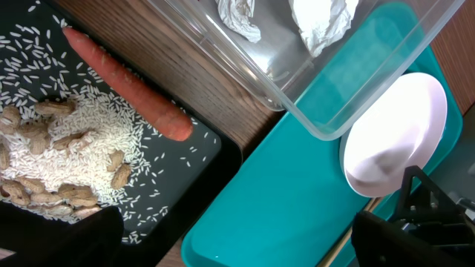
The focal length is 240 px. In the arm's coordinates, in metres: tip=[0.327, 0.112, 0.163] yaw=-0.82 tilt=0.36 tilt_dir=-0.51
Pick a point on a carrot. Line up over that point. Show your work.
Carrot: pixel (160, 113)
Spot straight below the gripper: (185, 120)
Gap right in the image ≈ -0.020 m
Gap up in the image ≈ 0.008 m
Image right, in the arm's axes = (cos(yaw), sin(yaw)) = (cos(-0.82), sin(-0.82)) = (0.682, -0.731)
Image up, in the arm's axes = (-sin(yaw), cos(yaw)) = (0.731, 0.682)
Move = gap right × image right + gap up × image up = -0.020 × (0.682, -0.731) + 0.008 × (0.731, 0.682) = (-0.008, 0.020) m
Target = tip + move = (0.327, 0.112) + (-0.008, 0.020) = (0.319, 0.132) m
Distance to move = √((-0.008)² + 0.020²) = 0.022 m
Already lined up (within 0.02 m)? 0.022 ≥ 0.02, so no
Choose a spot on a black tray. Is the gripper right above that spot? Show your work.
Black tray: pixel (32, 229)
Spot straight below the gripper: (185, 120)
Gap right in the image ≈ -0.147 m
Gap up in the image ≈ -0.102 m
Image right, in the arm's axes = (cos(yaw), sin(yaw)) = (cos(-0.82), sin(-0.82)) = (0.682, -0.731)
Image up, in the arm's axes = (-sin(yaw), cos(yaw)) = (0.731, 0.682)
Move = gap right × image right + gap up × image up = -0.147 × (0.682, -0.731) + (-0.102) × (0.731, 0.682) = (-0.175, 0.038) m
Target = tip + move = (0.327, 0.112) + (-0.175, 0.038) = (0.152, 0.150) m
Distance to move = √((-0.175)² + 0.038²) = 0.179 m
Lined up (within 0.02 m)? 0.179 ≥ 0.02, so no
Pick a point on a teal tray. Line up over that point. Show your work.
Teal tray: pixel (274, 222)
Spot straight below the gripper: (185, 120)
Gap right in the image ≈ 0.119 m
Gap up in the image ≈ -0.169 m
Image right, in the arm's axes = (cos(yaw), sin(yaw)) = (cos(-0.82), sin(-0.82)) = (0.682, -0.731)
Image up, in the arm's axes = (-sin(yaw), cos(yaw)) = (0.731, 0.682)
Move = gap right × image right + gap up × image up = 0.119 × (0.682, -0.731) + (-0.169) × (0.731, 0.682) = (-0.042, -0.202) m
Target = tip + move = (0.327, 0.112) + (-0.042, -0.202) = (0.285, -0.090) m
Distance to move = √((-0.042)² + (-0.202)²) = 0.206 m
Already lined up (within 0.02 m)? 0.206 ≥ 0.02, so no
